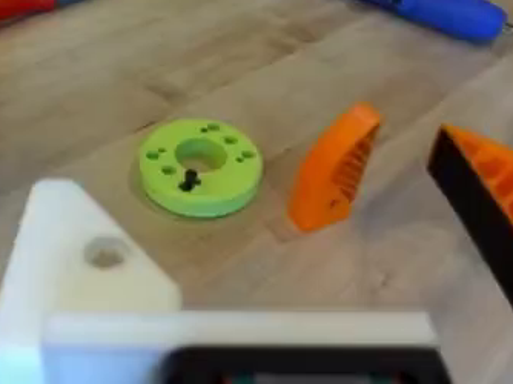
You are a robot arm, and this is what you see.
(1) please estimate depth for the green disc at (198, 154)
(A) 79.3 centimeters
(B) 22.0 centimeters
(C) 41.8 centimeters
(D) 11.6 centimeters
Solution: C
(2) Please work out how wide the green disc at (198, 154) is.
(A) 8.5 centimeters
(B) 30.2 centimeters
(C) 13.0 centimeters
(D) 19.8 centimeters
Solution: A
